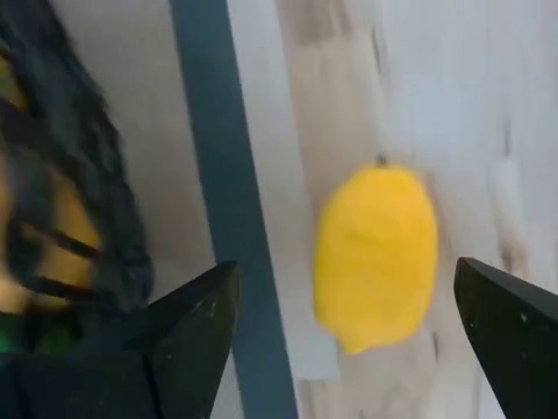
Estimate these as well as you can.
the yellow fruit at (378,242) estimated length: 0.06 metres.
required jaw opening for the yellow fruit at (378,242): 0.04 metres.
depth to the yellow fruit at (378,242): 0.13 metres.
